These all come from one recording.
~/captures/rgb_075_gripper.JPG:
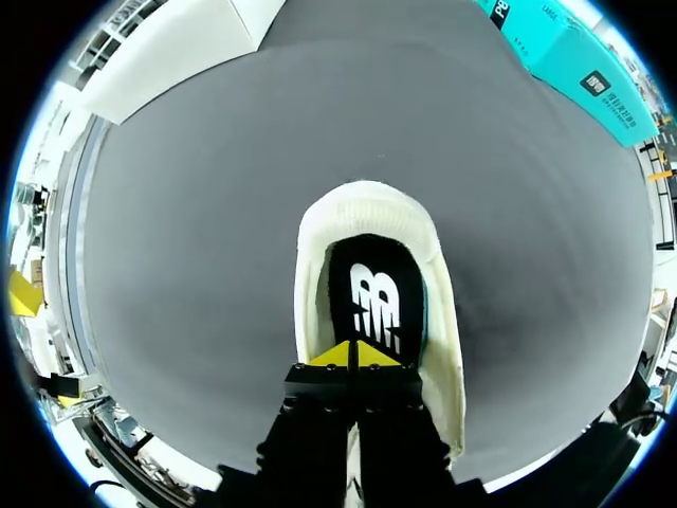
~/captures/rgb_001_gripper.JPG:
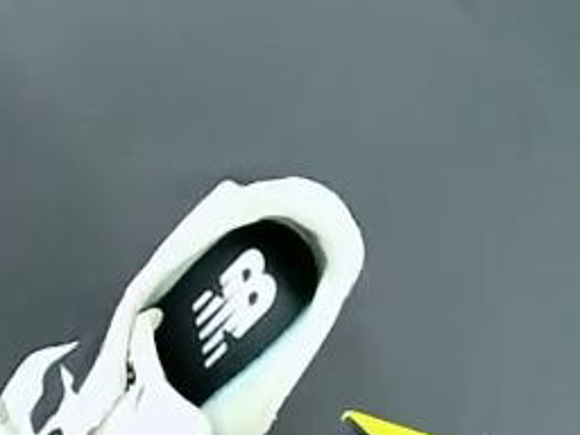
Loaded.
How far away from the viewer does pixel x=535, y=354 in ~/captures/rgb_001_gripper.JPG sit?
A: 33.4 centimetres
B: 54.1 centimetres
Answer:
A
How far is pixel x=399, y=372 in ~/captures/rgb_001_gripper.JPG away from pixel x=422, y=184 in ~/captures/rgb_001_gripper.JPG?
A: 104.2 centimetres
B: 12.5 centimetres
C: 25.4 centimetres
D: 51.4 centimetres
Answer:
B
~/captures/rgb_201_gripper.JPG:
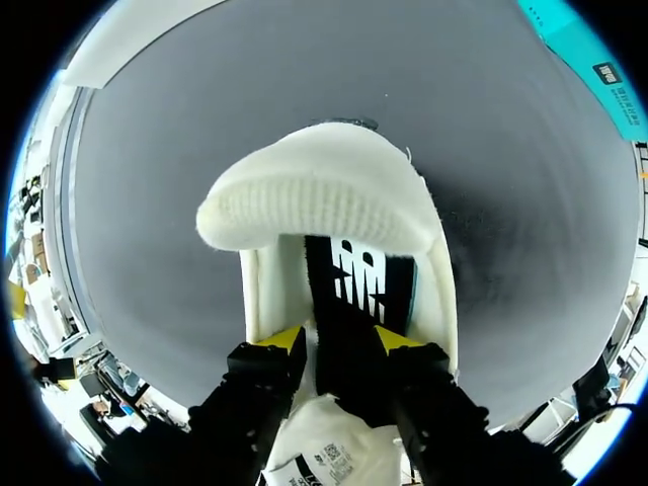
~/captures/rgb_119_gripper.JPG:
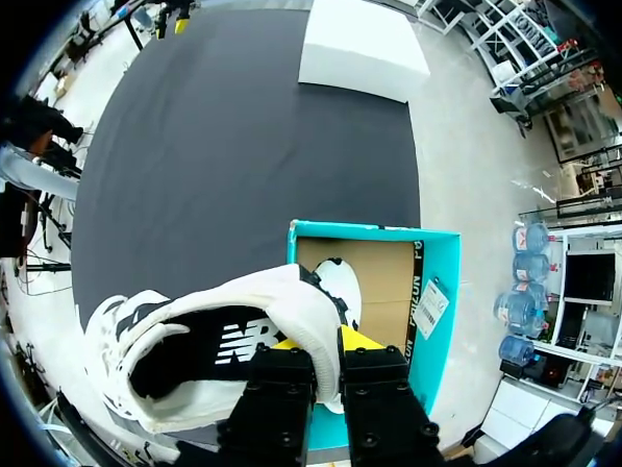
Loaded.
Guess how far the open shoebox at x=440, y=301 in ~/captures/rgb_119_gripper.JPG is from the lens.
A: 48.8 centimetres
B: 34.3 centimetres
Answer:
B
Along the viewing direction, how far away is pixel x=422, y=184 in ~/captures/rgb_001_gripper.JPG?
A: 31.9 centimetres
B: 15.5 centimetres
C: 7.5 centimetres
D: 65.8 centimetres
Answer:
A
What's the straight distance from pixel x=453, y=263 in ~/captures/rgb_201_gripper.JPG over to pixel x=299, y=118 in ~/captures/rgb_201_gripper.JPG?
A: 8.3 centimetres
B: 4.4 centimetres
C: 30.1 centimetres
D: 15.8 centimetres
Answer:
D
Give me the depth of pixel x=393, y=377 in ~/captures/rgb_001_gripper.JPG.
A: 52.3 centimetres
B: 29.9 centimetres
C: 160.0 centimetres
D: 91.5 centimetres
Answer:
B
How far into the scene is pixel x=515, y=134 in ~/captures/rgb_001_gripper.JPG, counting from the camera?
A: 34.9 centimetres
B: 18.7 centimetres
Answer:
A
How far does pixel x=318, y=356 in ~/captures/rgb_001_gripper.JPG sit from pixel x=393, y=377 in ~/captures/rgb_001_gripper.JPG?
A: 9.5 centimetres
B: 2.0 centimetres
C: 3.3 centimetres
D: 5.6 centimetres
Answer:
D
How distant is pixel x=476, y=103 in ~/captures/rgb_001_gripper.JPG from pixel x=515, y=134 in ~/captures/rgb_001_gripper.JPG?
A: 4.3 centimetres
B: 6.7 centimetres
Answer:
A
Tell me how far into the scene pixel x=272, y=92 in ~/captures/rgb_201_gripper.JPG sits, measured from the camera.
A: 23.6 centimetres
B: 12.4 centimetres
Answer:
B
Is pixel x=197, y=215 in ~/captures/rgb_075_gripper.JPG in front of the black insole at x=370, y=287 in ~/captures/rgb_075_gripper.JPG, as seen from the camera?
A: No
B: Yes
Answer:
A
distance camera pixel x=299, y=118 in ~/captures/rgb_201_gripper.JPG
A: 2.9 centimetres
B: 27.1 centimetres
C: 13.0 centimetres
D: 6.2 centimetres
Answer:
C
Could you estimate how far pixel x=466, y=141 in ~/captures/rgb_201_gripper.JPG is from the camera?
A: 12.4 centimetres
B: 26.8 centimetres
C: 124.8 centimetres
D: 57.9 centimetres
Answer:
A
